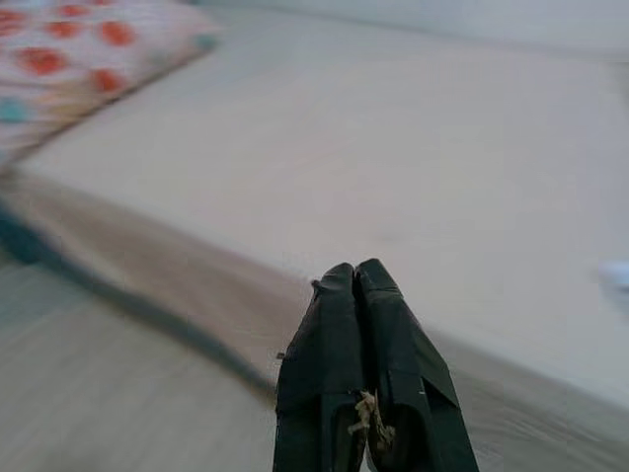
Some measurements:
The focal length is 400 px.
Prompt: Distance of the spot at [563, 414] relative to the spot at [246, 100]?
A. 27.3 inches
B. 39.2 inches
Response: A

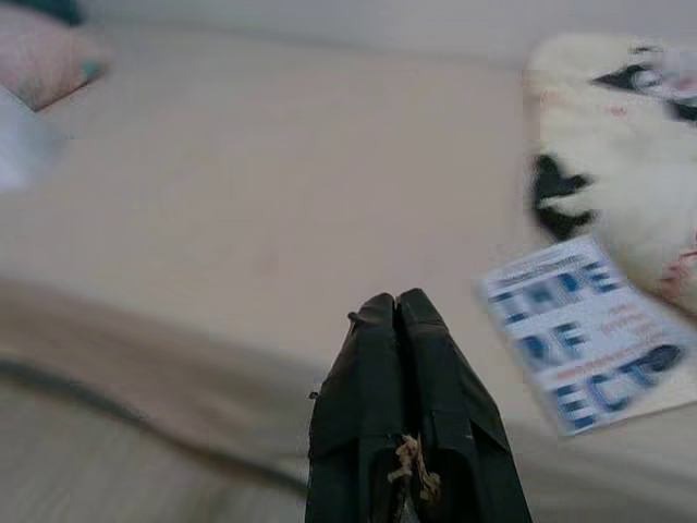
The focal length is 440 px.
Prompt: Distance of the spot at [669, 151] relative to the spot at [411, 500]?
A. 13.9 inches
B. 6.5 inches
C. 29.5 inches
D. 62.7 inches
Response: C

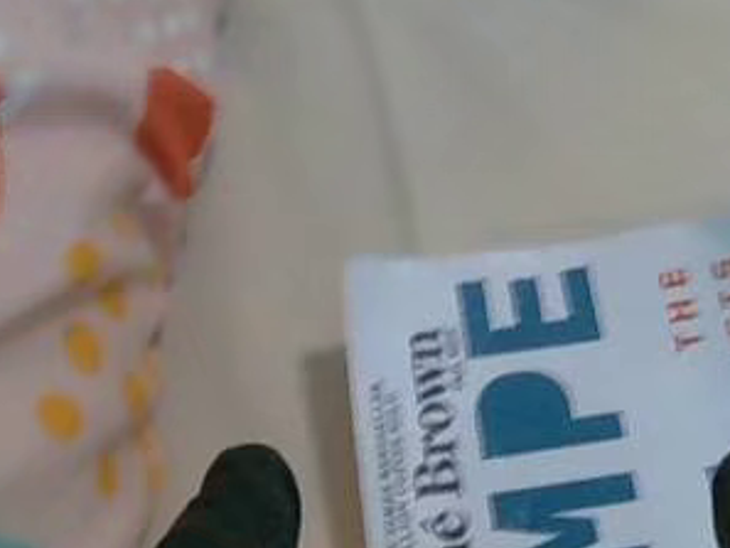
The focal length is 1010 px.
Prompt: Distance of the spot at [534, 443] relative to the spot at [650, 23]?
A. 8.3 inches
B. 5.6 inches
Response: A

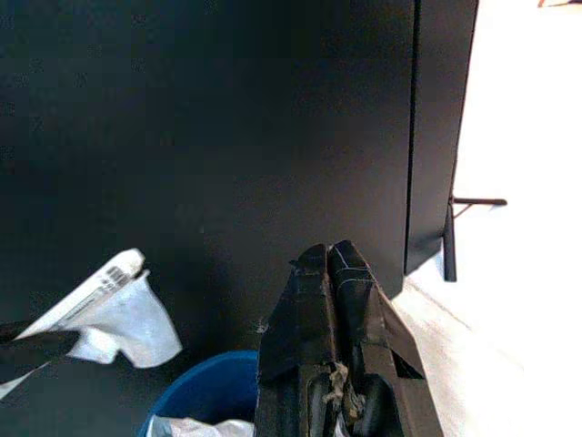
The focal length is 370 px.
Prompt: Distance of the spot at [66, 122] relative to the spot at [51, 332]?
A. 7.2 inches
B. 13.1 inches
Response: A

